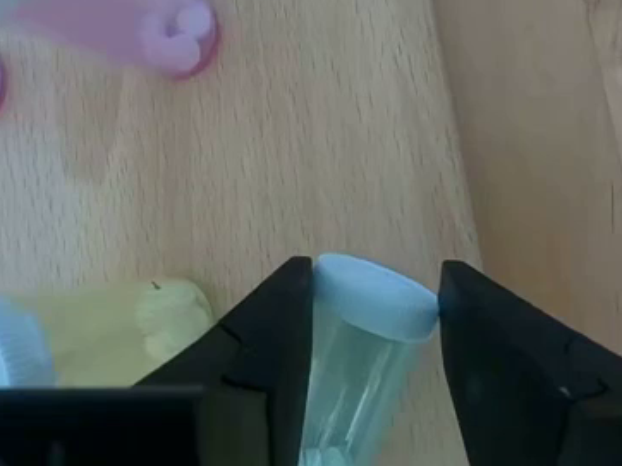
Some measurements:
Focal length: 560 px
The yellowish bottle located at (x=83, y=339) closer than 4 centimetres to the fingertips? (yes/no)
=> no
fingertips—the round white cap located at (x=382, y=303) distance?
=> 4 millimetres from the fingertips.
